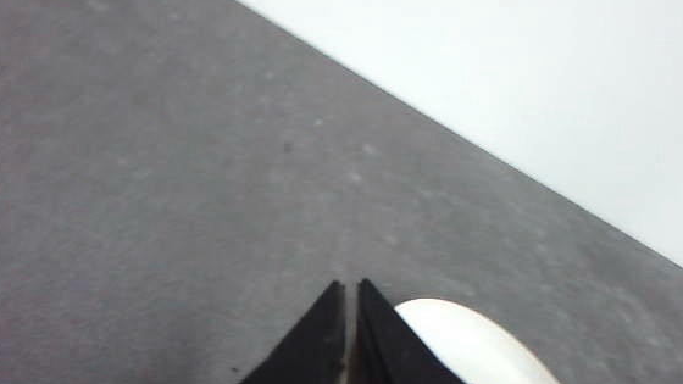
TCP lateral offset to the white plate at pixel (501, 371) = 11.6 centimeters to the right.
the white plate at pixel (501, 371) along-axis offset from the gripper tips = 24.5 centimeters.
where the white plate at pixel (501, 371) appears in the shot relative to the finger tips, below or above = Below.
